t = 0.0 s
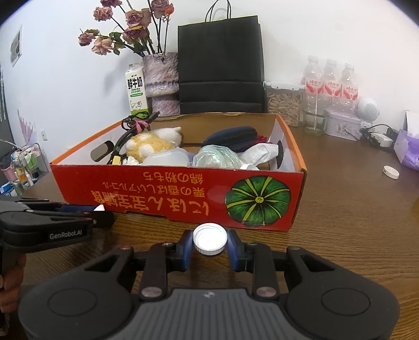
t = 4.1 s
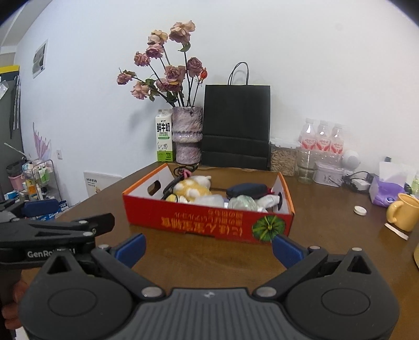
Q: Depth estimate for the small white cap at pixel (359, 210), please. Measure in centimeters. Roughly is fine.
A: 43
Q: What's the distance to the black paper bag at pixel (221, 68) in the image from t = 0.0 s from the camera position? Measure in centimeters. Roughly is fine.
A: 47
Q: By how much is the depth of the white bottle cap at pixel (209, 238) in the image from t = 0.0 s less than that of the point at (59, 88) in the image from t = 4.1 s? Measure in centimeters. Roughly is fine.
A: 91
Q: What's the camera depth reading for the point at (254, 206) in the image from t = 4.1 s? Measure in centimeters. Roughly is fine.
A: 38
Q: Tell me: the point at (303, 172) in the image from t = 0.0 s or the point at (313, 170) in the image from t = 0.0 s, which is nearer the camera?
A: point at (303, 172) in the image from t = 0.0 s
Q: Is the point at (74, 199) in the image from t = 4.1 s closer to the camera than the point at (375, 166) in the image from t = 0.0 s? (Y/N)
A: N
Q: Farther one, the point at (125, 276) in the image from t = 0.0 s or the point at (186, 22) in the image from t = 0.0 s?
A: point at (186, 22) in the image from t = 0.0 s
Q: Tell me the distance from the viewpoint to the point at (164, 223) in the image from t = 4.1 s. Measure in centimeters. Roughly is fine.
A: 37
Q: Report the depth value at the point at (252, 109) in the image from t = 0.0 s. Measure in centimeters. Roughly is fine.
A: 51
